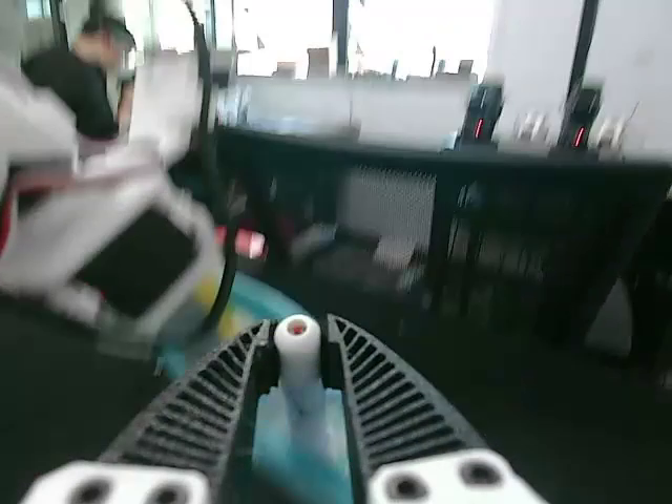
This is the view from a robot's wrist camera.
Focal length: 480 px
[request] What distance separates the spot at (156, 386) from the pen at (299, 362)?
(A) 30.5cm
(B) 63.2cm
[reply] A
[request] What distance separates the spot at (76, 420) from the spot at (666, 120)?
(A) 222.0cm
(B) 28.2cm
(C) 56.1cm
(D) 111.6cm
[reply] A
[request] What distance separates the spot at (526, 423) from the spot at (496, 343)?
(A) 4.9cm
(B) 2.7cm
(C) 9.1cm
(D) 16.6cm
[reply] C
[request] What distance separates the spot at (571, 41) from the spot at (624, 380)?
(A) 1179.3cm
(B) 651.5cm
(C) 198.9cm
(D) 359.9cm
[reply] C
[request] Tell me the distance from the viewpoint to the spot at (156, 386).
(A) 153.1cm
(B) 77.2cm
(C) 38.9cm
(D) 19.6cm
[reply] C
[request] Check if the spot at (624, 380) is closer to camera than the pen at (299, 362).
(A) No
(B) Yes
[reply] A
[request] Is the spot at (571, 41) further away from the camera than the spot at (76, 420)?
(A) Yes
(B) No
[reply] A
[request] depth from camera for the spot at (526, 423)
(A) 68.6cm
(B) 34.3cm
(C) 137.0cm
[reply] B
